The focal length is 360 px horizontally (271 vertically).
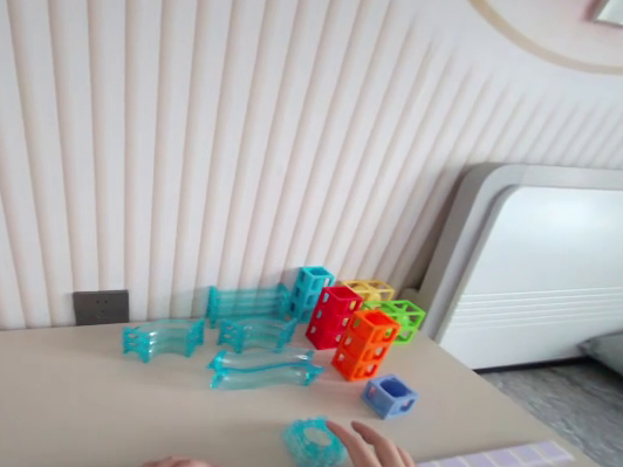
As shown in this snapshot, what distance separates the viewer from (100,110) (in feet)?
1.30

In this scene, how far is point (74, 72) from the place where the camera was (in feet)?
1.18

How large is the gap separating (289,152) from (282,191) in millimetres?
80

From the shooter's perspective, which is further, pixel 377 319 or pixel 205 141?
pixel 377 319

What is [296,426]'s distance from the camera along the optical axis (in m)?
0.44

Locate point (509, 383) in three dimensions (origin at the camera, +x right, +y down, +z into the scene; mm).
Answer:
(422, 445, 960)

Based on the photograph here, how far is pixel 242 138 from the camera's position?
499 mm

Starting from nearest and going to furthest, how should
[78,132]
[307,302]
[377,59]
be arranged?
[78,132] < [377,59] < [307,302]

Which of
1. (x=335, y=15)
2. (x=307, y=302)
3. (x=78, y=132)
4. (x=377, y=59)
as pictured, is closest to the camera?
(x=78, y=132)

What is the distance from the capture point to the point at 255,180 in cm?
54.9

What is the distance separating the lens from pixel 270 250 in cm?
64.4

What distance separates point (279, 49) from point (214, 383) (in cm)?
58.6

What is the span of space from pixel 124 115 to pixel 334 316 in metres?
0.49

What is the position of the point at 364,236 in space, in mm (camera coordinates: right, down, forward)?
(89, 7, 715)

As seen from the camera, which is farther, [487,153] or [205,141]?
[487,153]

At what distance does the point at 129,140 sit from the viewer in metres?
0.43

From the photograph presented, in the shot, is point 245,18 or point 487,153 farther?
point 487,153

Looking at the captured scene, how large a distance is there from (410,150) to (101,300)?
1.973 feet

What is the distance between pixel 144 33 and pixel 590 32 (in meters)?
0.64

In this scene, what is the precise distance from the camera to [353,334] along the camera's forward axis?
576mm

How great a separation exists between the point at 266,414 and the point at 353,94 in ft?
1.92

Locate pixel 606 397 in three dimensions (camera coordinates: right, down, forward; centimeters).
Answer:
(63.3, 48.7, 101.3)

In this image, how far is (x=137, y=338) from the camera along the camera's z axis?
0.51 m
